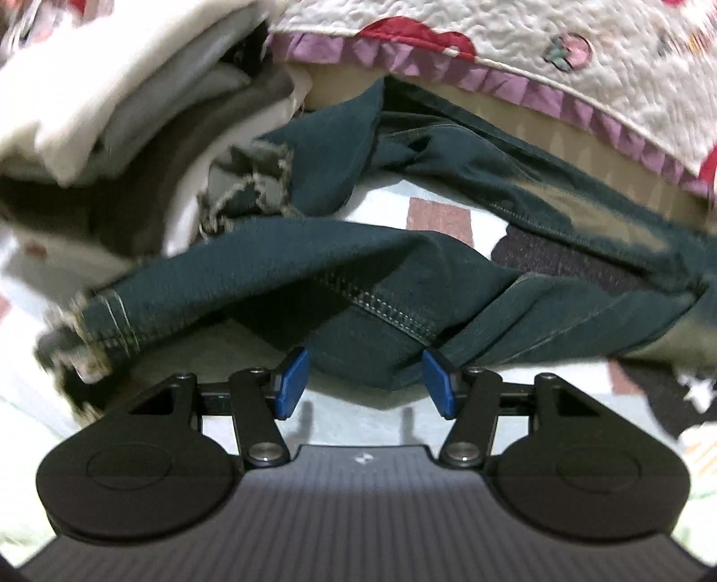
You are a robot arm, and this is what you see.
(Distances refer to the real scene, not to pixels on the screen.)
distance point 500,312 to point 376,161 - 218 millimetres
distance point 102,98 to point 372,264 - 186 millimetres
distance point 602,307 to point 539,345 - 76 millimetres
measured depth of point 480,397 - 83 millimetres
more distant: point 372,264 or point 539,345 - point 539,345
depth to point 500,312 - 213 millimetres
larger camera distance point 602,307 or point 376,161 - point 376,161
